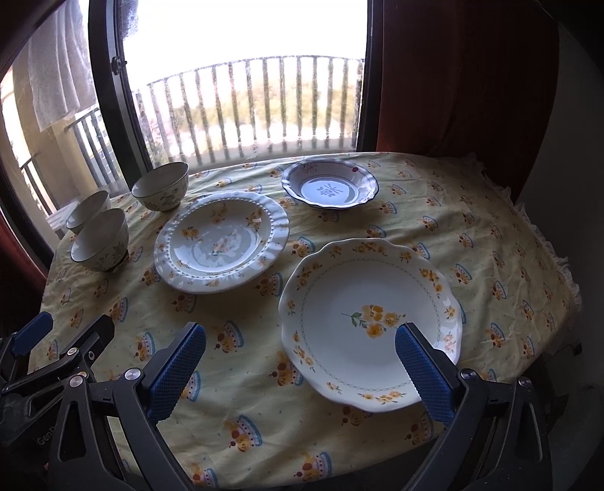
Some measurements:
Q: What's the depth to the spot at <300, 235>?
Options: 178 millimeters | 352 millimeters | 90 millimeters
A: 352 millimeters
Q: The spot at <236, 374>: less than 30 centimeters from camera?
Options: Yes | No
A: Yes
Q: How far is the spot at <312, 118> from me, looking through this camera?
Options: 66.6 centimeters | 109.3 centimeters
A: 66.6 centimeters
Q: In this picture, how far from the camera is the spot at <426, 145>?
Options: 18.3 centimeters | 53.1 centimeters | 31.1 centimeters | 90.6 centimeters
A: 53.1 centimeters
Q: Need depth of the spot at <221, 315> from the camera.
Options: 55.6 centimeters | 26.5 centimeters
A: 26.5 centimeters
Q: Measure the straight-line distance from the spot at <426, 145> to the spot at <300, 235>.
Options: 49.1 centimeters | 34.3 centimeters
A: 49.1 centimeters
